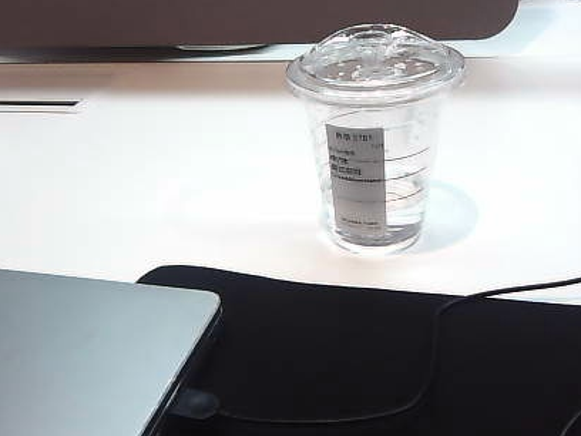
<question>Compute the depth of point <368, 184> in camera coordinates. A rough figure will do.</question>
<answer>about 0.36 meters</answer>
<question>please estimate depth for point <573, 289>
A rough figure will do.</question>
<answer>about 0.35 meters</answer>
<question>Tell me the distance from the viewpoint to point <184, 67>. A rough figure will do.</question>
<answer>about 0.73 meters</answer>
<question>the camera and point <57, 297> less than 0.2 meters apart? Write 1 for yes and 0 for no.</question>
<answer>0</answer>
<question>What's the as-the-crow-flies distance from point <368, 184> to point <573, 289>? A rough figure will do.</question>
<answer>about 0.12 meters</answer>
<question>How far away does point <281, 356> sit from the point where this was shot? A rough figure will do.</question>
<answer>about 0.31 meters</answer>
<question>Depth reading at point <319, 113>? A rough figure will do.</question>
<answer>about 0.35 meters</answer>
